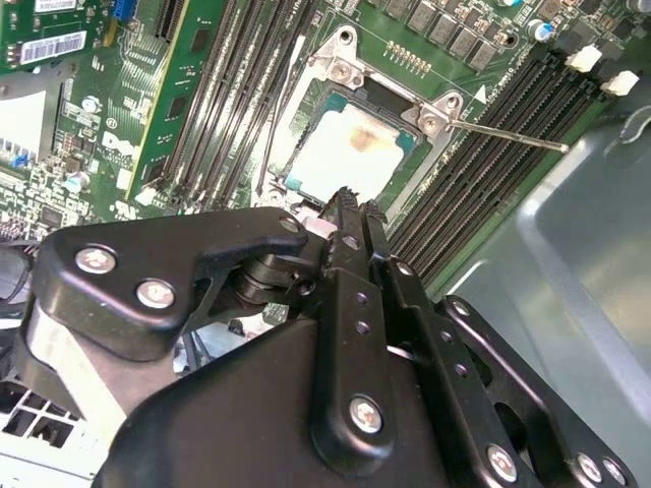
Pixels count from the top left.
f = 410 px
> Estimate how far from the lens pixel (356, 313) is. [cm]
Approximately 8.6 cm
> Estimate how far from the lens pixel (442, 255) is. [cm]
Approximately 22.8 cm
> Estimate how far from the lens pixel (379, 265) is. [cm]
Approximately 13.0 cm
> Estimate how far from the lens pixel (643, 120) is. [cm]
Approximately 16.3 cm
> Estimate how far from the lens pixel (146, 189) is. [cm]
Approximately 19.5 cm
> Estimate how far from the lens pixel (586, 351) is. [cm]
Approximately 14.5 cm
> What distance separates pixel (495, 258) from the camera? [cm]
Approximately 21.2 cm
> what's the real distance pixel (146, 189) to pixel (643, 120)
[cm]
Approximately 22.0 cm
